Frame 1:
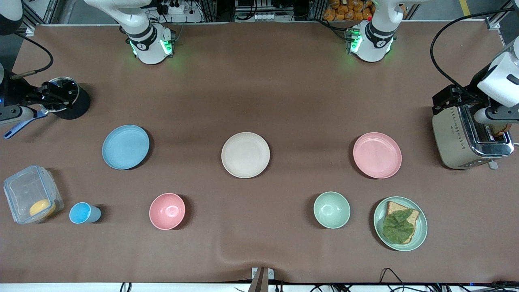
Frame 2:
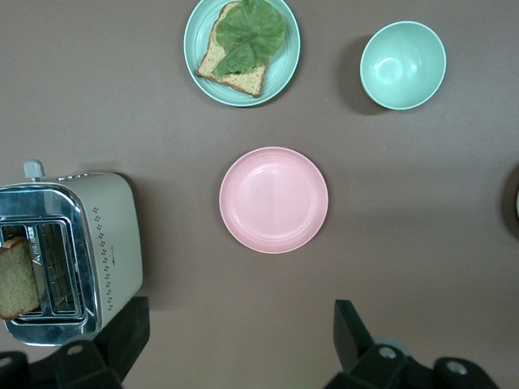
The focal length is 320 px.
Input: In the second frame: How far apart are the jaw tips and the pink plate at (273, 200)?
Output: 17.2 inches.
